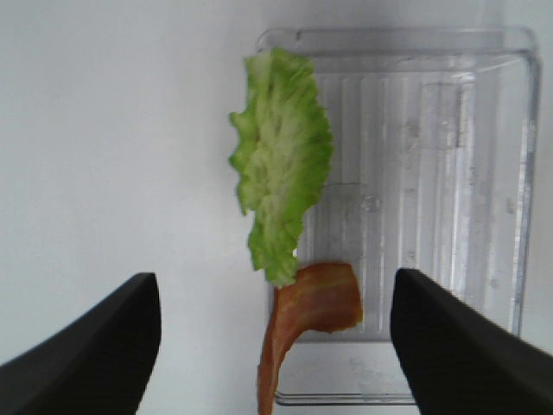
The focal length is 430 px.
Need depth of the point at column 231, row 61 from the camera. Use centimeters. Return JSON.
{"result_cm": 24.8}

From the camera's point of view, which is nearer: the point at column 510, row 337 or the point at column 317, row 240? Return JSON.
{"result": "point at column 510, row 337"}

Please tell me the depth of the point at column 117, row 171 as seen from the camera. Use centimeters. Return JSON.
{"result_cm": 25.8}

